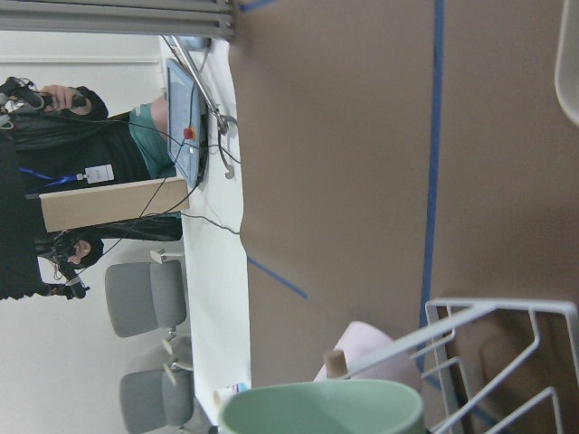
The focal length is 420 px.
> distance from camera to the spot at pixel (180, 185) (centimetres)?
approximately 131.0 centimetres
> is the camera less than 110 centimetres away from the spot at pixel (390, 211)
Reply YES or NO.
YES
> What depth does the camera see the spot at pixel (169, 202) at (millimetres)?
approximately 1303 millimetres
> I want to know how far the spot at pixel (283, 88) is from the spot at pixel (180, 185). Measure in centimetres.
approximately 80.9 centimetres
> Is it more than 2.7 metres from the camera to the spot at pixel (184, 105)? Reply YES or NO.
NO
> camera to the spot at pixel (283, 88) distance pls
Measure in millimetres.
approximately 576 millimetres
